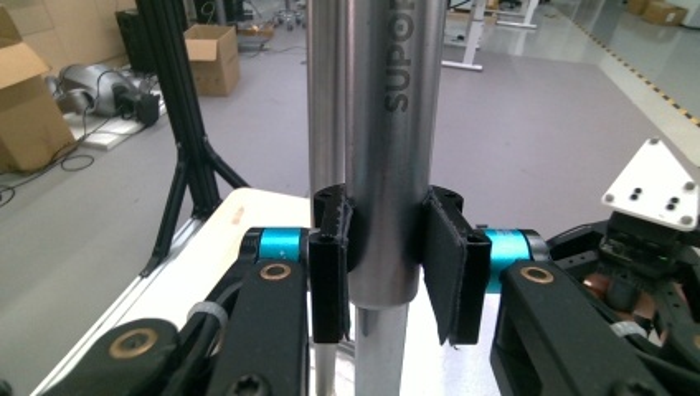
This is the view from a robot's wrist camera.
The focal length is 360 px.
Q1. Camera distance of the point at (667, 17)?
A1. 15.2 feet.

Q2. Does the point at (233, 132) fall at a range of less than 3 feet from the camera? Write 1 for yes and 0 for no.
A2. 0

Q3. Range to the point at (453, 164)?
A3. 6.0 feet.

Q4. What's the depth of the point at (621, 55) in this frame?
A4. 11.7 feet.

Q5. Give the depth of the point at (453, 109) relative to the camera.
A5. 7.7 feet.

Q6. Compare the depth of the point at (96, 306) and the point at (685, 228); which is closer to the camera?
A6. The point at (685, 228).

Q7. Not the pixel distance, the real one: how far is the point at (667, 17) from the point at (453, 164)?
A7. 16.6 feet.

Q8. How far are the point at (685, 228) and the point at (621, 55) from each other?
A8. 14.5 feet.

